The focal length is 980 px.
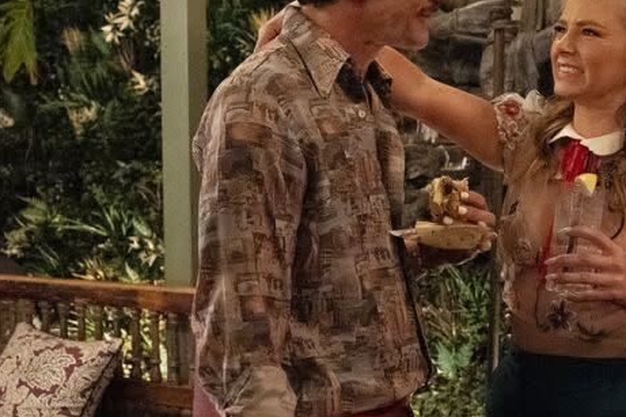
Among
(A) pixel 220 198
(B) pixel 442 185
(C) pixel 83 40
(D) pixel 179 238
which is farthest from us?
(C) pixel 83 40

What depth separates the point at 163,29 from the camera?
3.50 metres

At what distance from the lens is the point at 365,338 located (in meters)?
1.31

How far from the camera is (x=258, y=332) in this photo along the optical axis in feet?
3.94

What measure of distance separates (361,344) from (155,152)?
3043 millimetres

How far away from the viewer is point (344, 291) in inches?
51.2

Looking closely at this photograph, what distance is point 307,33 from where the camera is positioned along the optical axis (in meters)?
1.34

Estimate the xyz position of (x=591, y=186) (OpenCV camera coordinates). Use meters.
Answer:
(0.44, -0.03, 1.51)

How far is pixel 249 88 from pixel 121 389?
2259 mm

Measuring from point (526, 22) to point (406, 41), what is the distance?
1.98 meters

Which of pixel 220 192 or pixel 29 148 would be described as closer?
pixel 220 192

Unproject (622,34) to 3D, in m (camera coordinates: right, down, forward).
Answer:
(0.50, -0.28, 1.57)

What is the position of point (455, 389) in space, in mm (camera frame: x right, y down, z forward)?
(497, 630, 3377)

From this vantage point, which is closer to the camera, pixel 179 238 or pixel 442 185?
pixel 442 185

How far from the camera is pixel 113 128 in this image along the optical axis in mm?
4273

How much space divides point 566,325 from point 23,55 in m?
3.35

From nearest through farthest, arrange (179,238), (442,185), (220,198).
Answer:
(220,198) < (442,185) < (179,238)

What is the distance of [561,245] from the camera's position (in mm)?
1485

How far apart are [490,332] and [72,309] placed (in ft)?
4.94

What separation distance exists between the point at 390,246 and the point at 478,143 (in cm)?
54

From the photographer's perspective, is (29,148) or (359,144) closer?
(359,144)

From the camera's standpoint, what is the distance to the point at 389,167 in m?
1.39

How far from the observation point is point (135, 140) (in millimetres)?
4267
